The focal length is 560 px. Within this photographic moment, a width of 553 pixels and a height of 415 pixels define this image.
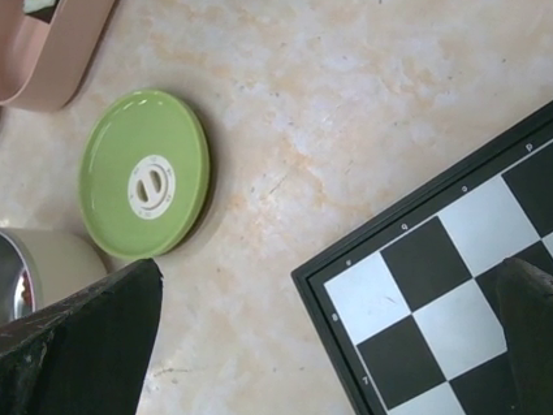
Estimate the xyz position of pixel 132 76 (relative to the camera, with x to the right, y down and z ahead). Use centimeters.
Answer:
(-10.4, -9.6, 42.4)

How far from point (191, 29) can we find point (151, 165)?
9.9cm

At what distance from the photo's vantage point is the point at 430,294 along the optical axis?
0.267 m

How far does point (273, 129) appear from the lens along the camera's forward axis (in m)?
0.351

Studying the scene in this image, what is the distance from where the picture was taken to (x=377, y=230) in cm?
28.5

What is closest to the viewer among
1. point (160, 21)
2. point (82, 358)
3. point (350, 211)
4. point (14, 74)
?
point (82, 358)

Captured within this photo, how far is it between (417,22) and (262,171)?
128 mm

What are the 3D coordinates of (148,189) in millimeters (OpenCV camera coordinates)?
(-84, -12, 389)

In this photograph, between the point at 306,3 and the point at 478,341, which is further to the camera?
the point at 306,3

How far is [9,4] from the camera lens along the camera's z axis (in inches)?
18.86

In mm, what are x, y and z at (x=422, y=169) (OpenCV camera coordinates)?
(79, -20, 296)

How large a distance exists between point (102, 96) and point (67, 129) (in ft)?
0.142

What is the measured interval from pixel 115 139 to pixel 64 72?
0.237ft

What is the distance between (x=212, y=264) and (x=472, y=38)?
0.682ft

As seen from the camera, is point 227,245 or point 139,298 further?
point 227,245

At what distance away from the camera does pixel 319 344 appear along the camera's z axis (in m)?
0.322

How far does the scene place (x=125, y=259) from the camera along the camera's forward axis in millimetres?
390

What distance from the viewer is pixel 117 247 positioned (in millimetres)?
396

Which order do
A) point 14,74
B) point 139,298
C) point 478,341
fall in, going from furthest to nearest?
1. point 14,74
2. point 478,341
3. point 139,298

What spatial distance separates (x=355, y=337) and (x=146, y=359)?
0.165 meters

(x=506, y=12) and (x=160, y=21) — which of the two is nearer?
(x=506, y=12)

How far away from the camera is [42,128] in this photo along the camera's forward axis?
1.560 feet

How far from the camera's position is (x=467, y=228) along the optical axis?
0.853 feet
